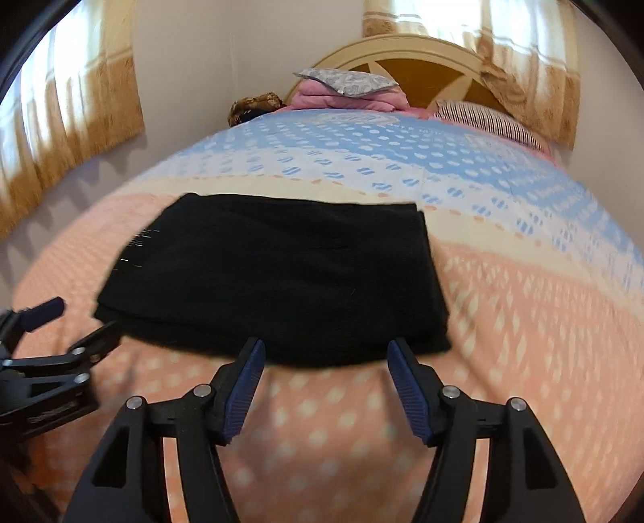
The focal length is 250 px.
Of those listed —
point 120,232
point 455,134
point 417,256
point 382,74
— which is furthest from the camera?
point 382,74

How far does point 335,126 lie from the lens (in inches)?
26.15

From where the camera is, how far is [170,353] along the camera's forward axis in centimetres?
14.3

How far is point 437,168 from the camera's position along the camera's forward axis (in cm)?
39.3

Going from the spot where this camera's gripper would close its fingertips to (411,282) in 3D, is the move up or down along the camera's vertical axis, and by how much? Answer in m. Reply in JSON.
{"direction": "up", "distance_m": 0.034}

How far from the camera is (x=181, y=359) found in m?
0.141

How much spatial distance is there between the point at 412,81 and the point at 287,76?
0.869m

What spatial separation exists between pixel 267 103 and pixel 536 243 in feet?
5.397

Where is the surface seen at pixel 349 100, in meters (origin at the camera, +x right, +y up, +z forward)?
(0.117, 0.848, 0.965)

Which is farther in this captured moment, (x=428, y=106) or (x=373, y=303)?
(x=428, y=106)

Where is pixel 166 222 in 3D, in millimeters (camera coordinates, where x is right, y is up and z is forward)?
(-149, 52, 195)

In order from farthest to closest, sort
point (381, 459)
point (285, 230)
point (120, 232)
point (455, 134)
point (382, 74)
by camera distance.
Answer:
point (382, 74) → point (455, 134) → point (120, 232) → point (285, 230) → point (381, 459)

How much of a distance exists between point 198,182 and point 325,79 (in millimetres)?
1004

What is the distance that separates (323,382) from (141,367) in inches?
5.14

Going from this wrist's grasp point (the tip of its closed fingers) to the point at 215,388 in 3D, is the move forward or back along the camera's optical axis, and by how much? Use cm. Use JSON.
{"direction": "back", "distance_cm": 5.6}

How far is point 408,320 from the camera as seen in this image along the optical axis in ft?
0.427

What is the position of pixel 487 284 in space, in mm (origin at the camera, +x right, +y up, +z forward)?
(143, -6, 184)

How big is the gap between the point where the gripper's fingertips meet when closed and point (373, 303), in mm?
35

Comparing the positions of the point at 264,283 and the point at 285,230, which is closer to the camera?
the point at 264,283

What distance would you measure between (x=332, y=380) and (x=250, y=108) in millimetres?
1703

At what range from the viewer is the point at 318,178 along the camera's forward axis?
0.339m

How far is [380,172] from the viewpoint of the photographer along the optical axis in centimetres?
36.4

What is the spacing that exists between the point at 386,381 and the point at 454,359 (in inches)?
1.93

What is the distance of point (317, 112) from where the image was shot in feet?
3.032

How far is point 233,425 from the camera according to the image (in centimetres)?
6.4

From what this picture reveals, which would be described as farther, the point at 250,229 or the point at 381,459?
the point at 250,229

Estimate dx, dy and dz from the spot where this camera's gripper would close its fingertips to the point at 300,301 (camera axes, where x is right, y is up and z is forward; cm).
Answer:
(-1.5, 2.3, 0.9)
